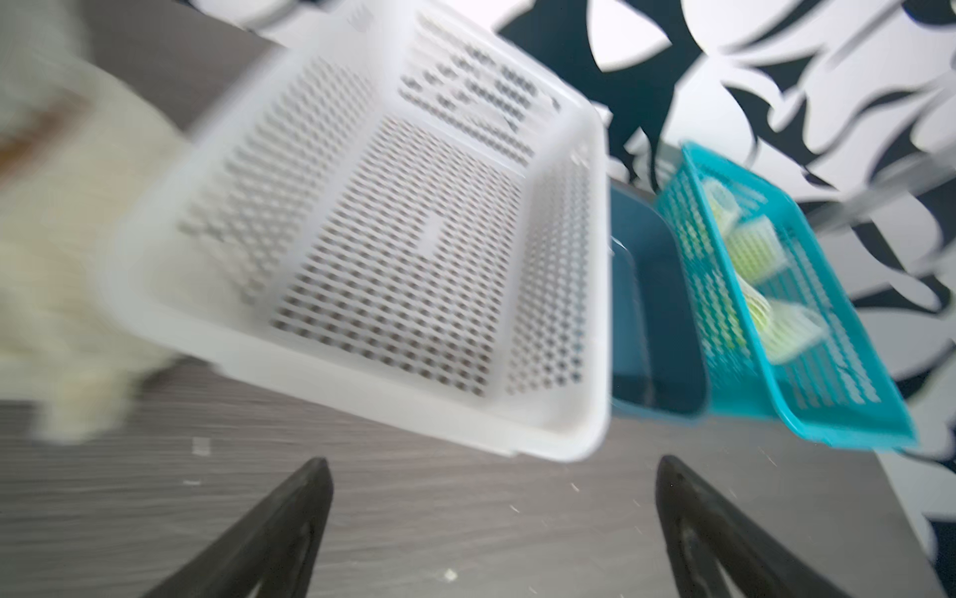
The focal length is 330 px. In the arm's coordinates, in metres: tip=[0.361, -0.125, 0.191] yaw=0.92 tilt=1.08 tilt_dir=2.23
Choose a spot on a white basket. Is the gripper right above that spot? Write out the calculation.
White basket: pixel (366, 250)
Spot straight below the gripper: (381, 494)
Offset right in the picture ~ -0.042 m
Offset up in the picture ~ 0.177 m
Picture right, in the arm's axes = (cos(yaw), sin(yaw)) = (cos(0.92), sin(0.92)) = (0.606, 0.796)
Picture up, in the arm's axes = (-sin(yaw), cos(yaw)) = (-0.796, 0.606)
Move = offset right * picture right + offset up * picture up = -0.042 * (0.606, 0.796) + 0.177 * (-0.796, 0.606) = (-0.166, 0.074) m
Goal = tip + move = (0.361, -0.125) + (-0.166, 0.074) = (0.195, -0.051) m
Length of the move = sqrt((-0.166)**2 + 0.074**2) = 0.182 m
Lined up (within 0.02 m)? 0.182 >= 0.02, so no
